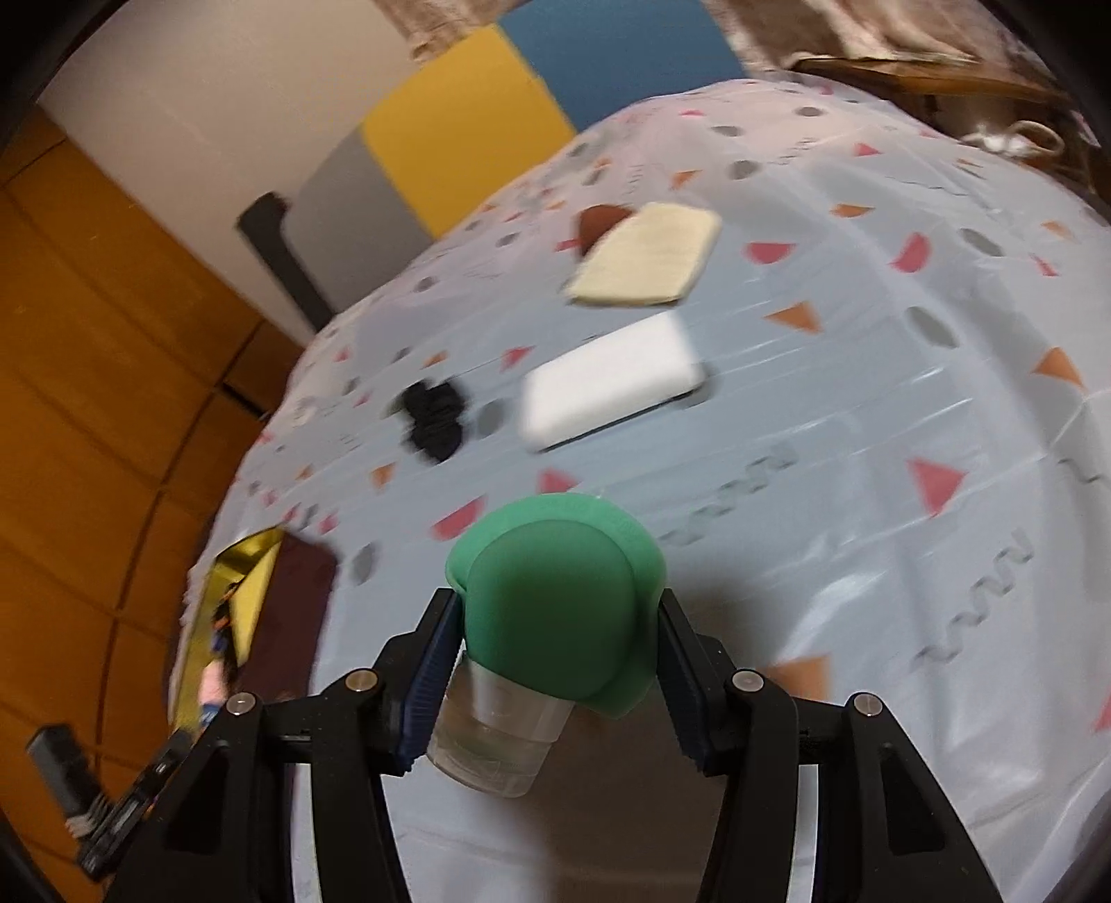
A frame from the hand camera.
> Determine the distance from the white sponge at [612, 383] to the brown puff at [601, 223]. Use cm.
20.6cm
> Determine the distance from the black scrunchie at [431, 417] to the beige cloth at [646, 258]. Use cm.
18.9cm
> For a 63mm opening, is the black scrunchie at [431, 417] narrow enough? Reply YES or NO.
YES
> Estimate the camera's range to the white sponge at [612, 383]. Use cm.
21.4cm
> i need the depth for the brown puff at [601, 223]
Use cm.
32.1cm
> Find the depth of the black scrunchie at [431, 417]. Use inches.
11.4in
